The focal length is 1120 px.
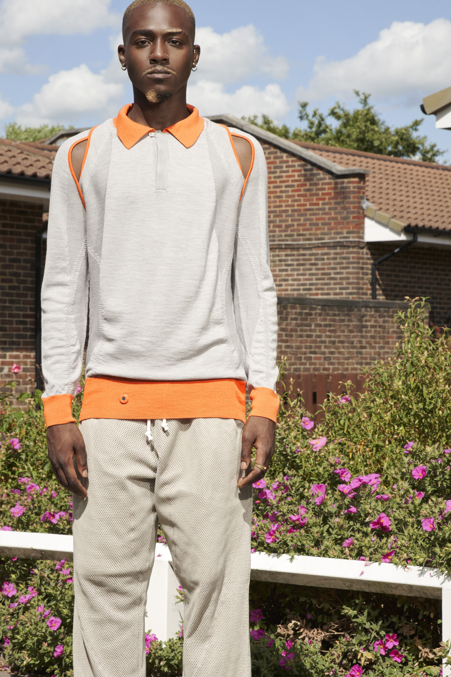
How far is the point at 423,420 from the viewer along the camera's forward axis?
5.72 meters

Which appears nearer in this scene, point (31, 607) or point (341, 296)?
point (31, 607)

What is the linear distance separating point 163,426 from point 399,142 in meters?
48.3

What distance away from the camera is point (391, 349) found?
70.0 feet

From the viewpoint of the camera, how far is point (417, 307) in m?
6.69

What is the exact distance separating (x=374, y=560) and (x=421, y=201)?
75.1 ft

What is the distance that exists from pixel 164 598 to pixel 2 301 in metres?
11.7

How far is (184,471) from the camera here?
3.09 metres

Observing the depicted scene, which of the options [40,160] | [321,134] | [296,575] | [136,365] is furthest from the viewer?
[321,134]

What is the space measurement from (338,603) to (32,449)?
8.15 ft

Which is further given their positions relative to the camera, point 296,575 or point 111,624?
point 296,575

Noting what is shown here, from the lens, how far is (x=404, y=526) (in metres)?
4.50

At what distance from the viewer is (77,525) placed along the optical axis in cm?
317

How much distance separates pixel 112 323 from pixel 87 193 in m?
0.38

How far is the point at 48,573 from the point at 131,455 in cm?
201

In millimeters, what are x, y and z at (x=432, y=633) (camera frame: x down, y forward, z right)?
(1155, 4417, 807)

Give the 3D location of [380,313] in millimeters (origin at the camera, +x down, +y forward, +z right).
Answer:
(-473, 21233, 2903)

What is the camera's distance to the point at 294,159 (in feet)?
81.3

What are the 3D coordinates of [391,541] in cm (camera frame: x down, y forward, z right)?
(79, 440, 64)

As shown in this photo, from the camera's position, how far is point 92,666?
3.13 metres

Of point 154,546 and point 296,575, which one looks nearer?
point 154,546

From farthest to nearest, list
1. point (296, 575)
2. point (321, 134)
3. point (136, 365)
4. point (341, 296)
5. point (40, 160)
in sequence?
point (321, 134)
point (341, 296)
point (40, 160)
point (296, 575)
point (136, 365)

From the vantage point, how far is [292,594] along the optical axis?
15.3 feet
